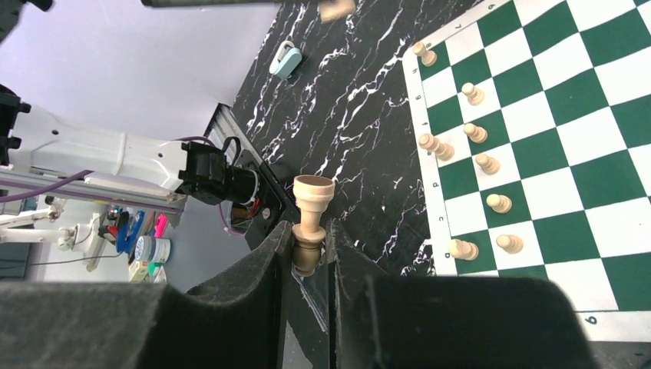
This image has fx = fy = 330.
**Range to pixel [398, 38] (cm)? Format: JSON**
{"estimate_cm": 43.5}

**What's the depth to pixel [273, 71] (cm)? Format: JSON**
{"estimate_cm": 60.4}

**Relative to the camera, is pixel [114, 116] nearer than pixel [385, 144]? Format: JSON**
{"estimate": false}

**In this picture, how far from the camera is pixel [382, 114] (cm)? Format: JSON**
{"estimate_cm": 42.8}

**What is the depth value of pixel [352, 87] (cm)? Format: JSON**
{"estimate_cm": 48.2}

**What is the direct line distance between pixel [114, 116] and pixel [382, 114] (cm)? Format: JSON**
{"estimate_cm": 60.1}

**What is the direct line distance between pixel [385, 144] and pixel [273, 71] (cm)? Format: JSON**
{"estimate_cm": 29.8}

